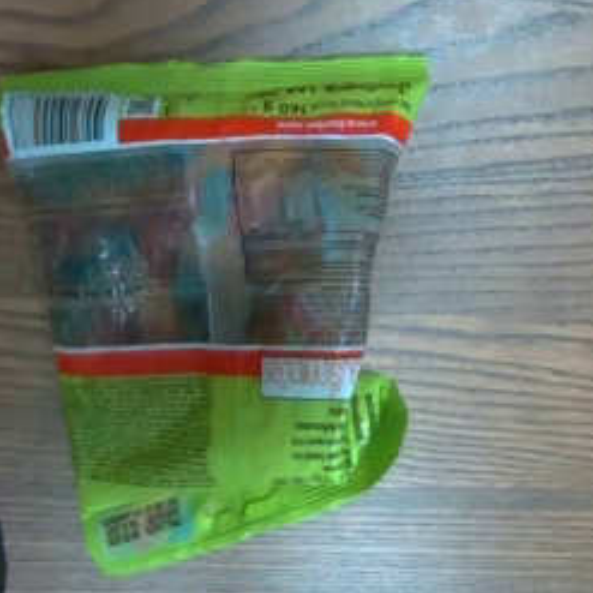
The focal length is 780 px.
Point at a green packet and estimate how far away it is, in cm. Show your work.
Location: (202, 169)
Edge pixels: (203, 65), (303, 518)
Size in the image = √((303 − 203)² + (518 − 65)²) = 464 px
Physical size ≈ 15.3 cm
Distance from the camera = focal length × physical size ÷ size in the image = 780 × 15.3 ÷ 464 = 25.7 cm
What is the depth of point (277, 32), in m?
0.272
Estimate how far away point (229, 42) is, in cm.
27.0
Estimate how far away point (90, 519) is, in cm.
28.1
